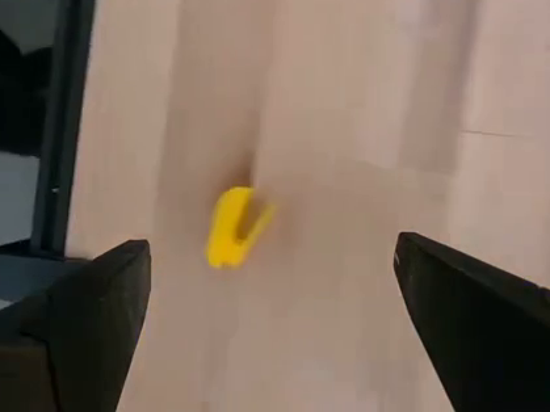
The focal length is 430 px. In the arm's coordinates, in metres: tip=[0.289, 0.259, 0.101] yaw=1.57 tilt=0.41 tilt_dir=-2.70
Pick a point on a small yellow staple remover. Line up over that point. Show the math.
Small yellow staple remover: pixel (235, 225)
Spot straight below the gripper: (288, 218)
Offset right in the image ~ -0.023 m
Offset up in the image ~ -0.001 m
Image right, in the arm's axes = (cos(yaw), sin(yaw)) = (cos(1.57), sin(1.57)) = (0.001, 1.000)
Image up, in the arm's axes = (-sin(yaw), cos(yaw)) = (-1.000, 0.001)
Move = offset right * image right + offset up * image up = -0.023 * (0.001, 1.000) + (-0.001) * (-1.000, 0.001) = (0.001, -0.023) m
Goal = tip + move = (0.289, 0.259) + (0.001, -0.023) = (0.290, 0.236) m
Length of the move = sqrt(0.001**2 + (-0.023)**2) = 0.023 m
Lined up already (within 0.02 m)? 0.023 >= 0.02, so no
